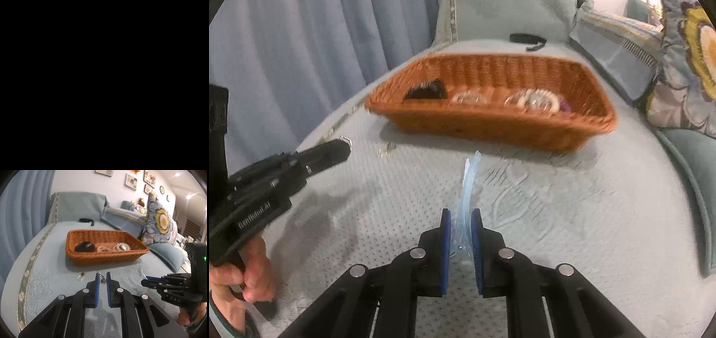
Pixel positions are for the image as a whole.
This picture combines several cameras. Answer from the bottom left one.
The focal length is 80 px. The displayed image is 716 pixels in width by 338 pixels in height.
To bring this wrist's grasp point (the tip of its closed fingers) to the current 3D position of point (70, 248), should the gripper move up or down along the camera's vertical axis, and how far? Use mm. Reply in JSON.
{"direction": "up", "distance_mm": 51}

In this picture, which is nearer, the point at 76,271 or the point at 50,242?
the point at 76,271

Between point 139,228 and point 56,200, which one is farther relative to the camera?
point 56,200

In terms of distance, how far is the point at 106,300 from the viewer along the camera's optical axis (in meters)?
0.156

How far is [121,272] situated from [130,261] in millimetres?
82

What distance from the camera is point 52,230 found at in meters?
0.523

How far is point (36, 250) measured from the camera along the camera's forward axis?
264 millimetres

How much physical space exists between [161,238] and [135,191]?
1433 mm

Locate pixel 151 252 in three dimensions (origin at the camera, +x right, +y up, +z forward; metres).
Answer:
(0.304, 0.018, 0.439)

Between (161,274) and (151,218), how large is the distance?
353 millimetres

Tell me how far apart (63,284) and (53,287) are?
2.8 cm

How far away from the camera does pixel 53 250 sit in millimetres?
282

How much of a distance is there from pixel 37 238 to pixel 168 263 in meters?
0.822

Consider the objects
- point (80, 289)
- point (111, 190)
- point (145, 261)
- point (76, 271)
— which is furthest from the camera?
point (111, 190)

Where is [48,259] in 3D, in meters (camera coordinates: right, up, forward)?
(-0.194, -0.013, 0.234)

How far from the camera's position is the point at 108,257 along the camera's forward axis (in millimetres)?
202

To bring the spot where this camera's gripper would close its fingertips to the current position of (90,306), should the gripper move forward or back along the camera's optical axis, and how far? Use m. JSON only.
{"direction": "back", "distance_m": 0.067}

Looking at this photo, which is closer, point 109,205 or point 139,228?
point 139,228

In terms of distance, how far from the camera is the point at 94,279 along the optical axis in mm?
201

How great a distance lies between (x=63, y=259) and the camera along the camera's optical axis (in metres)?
0.248

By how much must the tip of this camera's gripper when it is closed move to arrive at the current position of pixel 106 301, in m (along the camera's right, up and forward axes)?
(0.006, -0.066, 0.024)

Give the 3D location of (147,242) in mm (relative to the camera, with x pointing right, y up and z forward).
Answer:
(287, 88, 458)

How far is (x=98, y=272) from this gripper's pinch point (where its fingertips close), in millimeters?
98

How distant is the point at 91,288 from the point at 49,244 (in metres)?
0.349

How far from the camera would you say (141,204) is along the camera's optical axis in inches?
50.74

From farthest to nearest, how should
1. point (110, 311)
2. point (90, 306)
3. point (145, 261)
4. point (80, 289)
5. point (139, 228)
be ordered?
point (139, 228) > point (145, 261) > point (80, 289) > point (110, 311) > point (90, 306)

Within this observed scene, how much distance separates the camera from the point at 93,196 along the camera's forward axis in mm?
905
